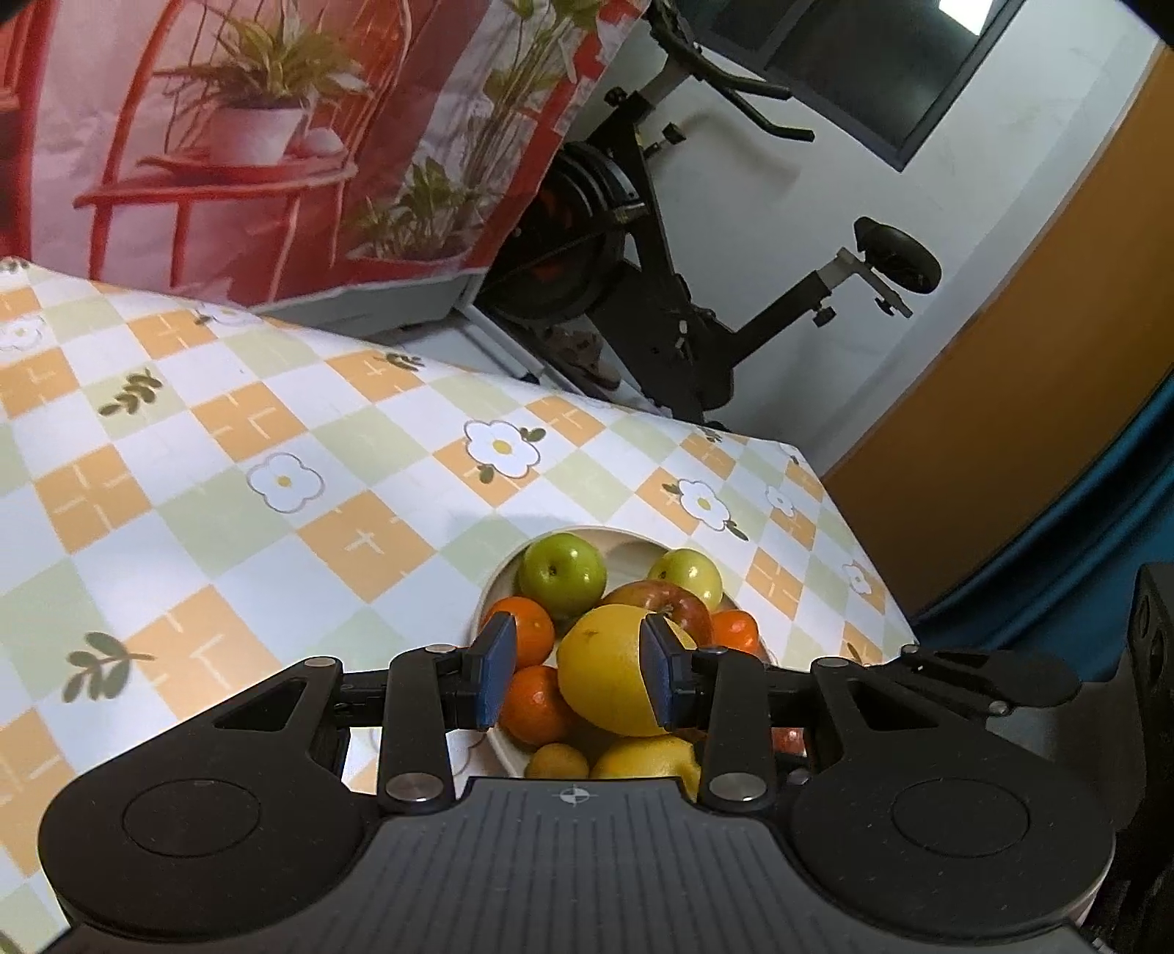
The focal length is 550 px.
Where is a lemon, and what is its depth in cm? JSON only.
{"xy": [601, 684], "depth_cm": 20.1}
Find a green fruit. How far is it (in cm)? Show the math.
Pixel: (687, 568)
Edge pixels: (659, 557), (722, 591)
Apparent span = sqrt((722 - 659)**2 + (591 - 557)**2) = 72 px
True span ~ 4.3 cm
Depth = focal length * true span / apparent span = 550 * 4.3 / 72 = 32.8 cm
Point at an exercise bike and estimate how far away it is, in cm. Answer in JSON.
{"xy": [560, 266], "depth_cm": 124.7}
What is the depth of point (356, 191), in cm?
74.0
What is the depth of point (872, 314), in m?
1.19
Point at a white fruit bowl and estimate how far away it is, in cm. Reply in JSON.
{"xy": [629, 555], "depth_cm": 33.4}
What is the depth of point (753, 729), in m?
0.07
